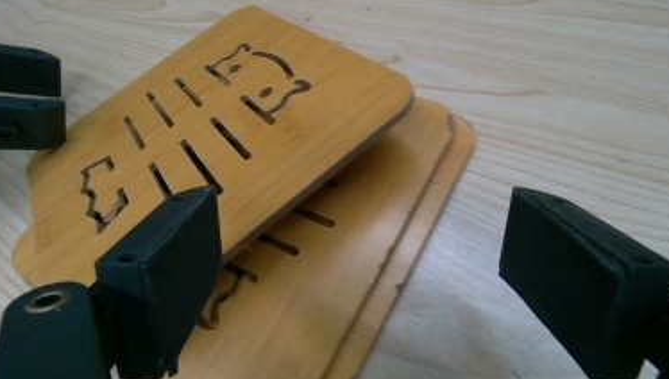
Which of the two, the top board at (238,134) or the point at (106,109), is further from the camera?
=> point at (106,109)
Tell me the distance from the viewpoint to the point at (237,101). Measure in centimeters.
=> 16.0
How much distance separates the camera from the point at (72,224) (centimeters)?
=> 14.7
